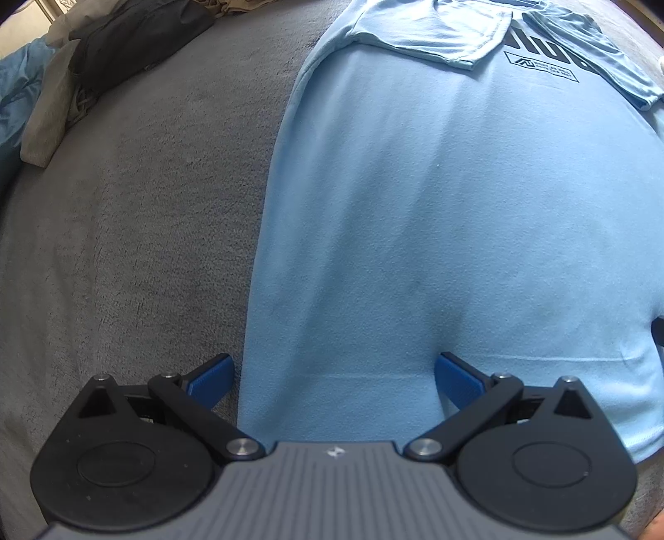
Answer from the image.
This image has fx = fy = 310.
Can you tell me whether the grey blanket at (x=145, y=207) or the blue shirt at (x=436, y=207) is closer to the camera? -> blue shirt
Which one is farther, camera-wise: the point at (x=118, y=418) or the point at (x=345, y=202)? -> point at (x=345, y=202)
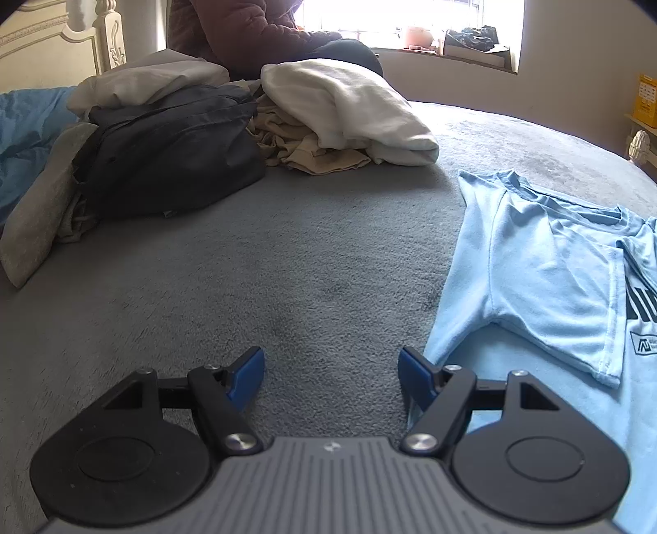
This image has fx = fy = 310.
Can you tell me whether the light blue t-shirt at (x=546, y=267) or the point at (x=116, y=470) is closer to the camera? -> point at (x=116, y=470)
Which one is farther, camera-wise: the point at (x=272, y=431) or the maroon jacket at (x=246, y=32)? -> maroon jacket at (x=246, y=32)
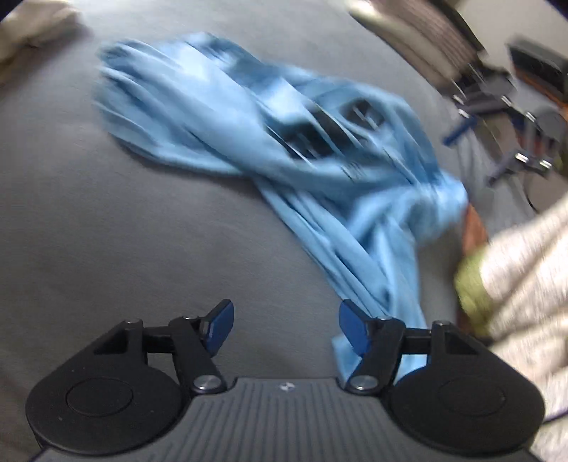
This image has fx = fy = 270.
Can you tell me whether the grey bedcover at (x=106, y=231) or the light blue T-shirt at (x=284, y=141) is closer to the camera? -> grey bedcover
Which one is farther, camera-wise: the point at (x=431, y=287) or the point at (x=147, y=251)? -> point at (x=431, y=287)
